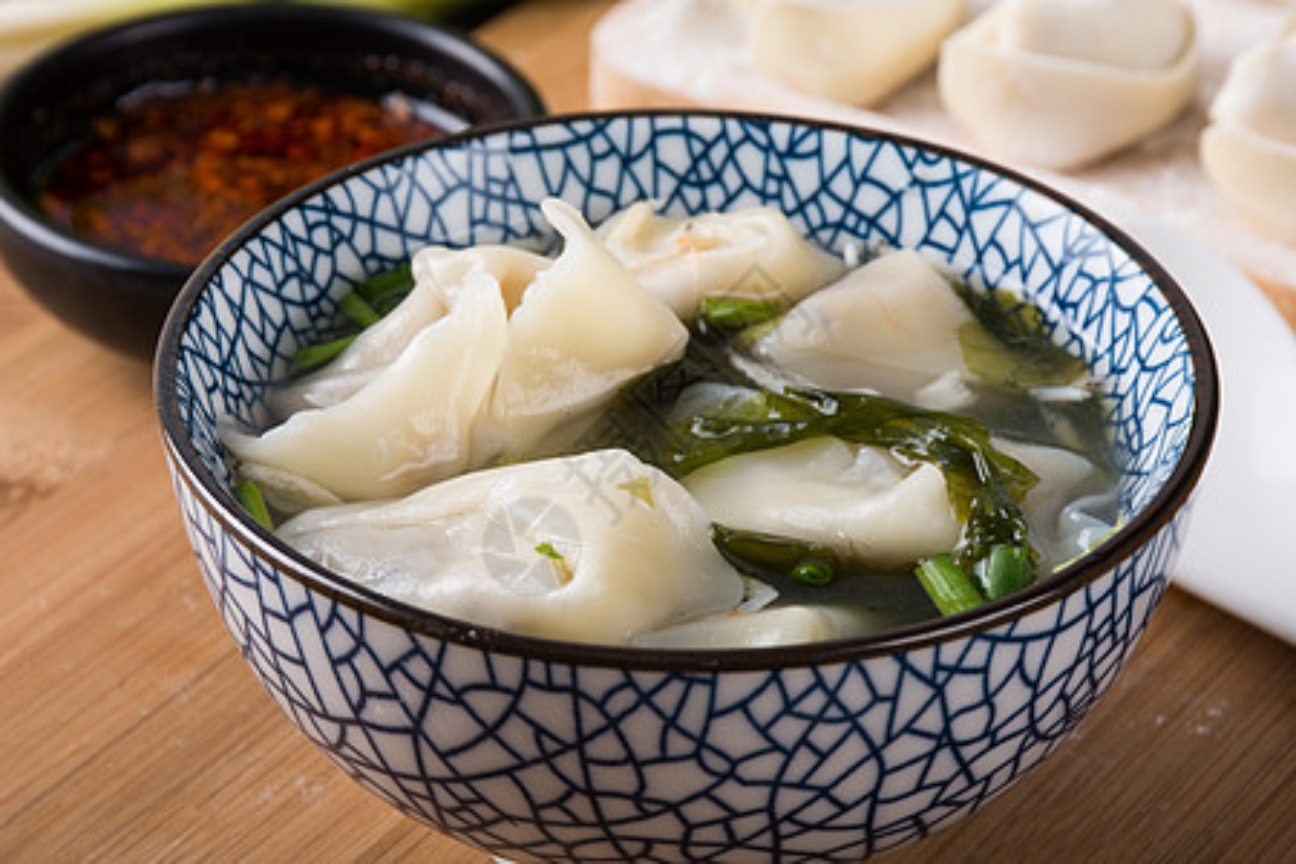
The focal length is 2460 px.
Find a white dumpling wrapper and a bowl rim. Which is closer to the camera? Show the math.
White dumpling wrapper: at (468, 372), depth: about 36.0 cm
Bowl rim: at (689, 660), depth: about 28.5 cm
Compare the depths: 28.5 < 36.0
Closer: bowl rim
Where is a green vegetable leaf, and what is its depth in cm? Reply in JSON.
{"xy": [876, 427], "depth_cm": 36.0}
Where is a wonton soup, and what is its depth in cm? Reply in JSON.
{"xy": [684, 433], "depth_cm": 36.4}
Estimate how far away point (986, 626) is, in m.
0.29
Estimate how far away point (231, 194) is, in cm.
52.6
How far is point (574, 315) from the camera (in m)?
0.36
